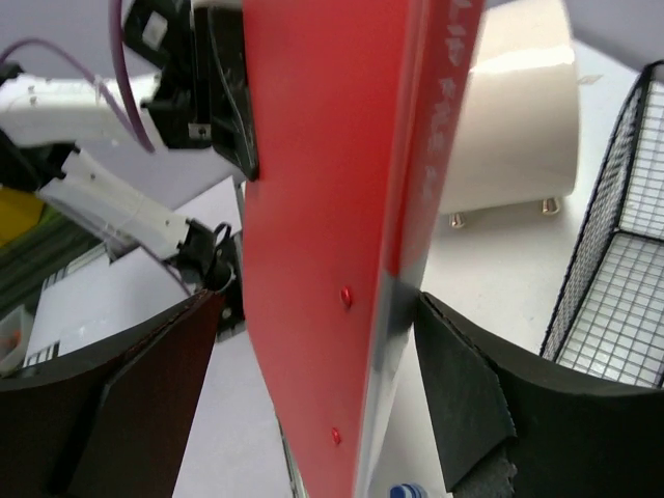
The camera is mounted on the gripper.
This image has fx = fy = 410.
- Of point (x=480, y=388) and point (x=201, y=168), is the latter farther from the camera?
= Yes.
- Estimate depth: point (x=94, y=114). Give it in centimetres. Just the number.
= 42
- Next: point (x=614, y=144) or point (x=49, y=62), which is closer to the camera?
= point (x=614, y=144)
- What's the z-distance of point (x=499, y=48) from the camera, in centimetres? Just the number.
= 42
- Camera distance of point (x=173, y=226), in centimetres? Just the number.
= 63
